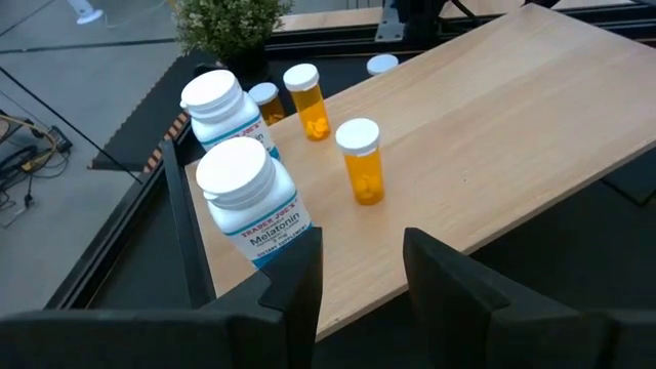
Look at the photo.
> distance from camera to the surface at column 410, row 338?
31.4 centimetres
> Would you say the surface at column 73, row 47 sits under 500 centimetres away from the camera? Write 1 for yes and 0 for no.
1
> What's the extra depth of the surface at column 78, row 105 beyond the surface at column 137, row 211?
196.4 centimetres
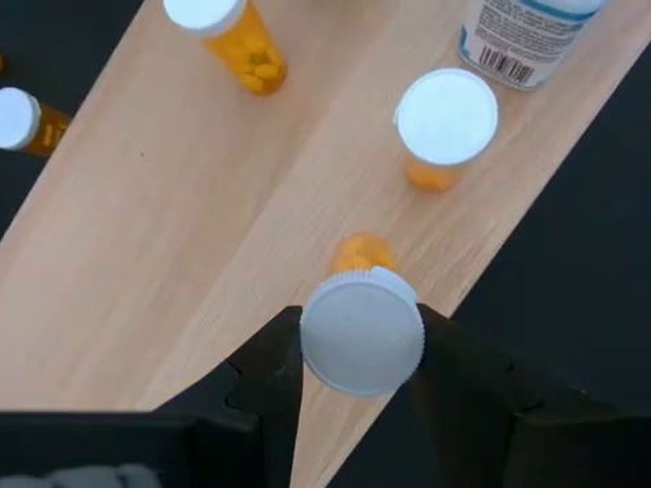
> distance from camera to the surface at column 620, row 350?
29.1 centimetres
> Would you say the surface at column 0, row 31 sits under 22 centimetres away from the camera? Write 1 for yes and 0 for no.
0
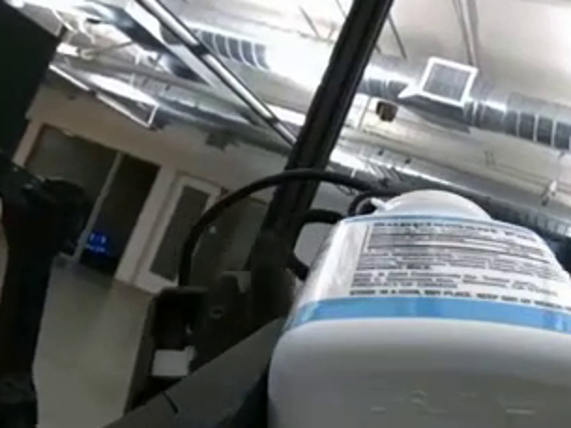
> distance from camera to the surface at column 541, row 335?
7.0 centimetres
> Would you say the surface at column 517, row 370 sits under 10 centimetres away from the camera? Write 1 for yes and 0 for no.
1
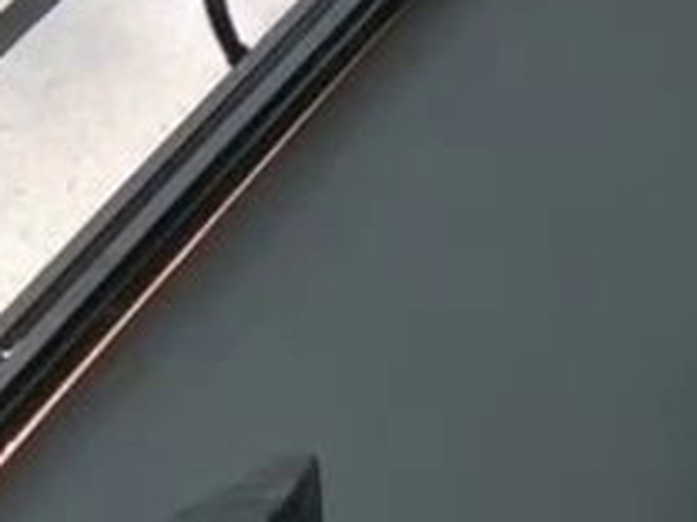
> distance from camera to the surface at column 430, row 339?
32.2 centimetres
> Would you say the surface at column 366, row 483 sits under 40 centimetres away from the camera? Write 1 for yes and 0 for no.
1
